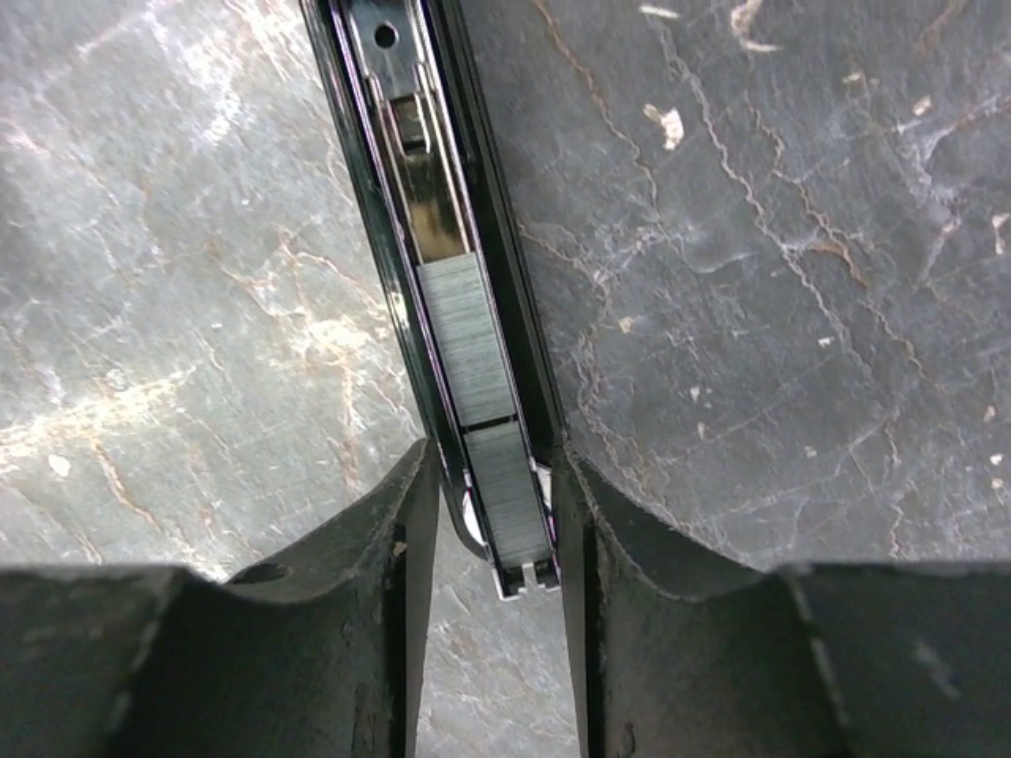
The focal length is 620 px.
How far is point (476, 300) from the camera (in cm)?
13.9
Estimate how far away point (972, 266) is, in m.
0.139
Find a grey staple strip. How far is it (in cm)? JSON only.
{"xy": [499, 465], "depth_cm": 15.1}
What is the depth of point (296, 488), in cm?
18.5
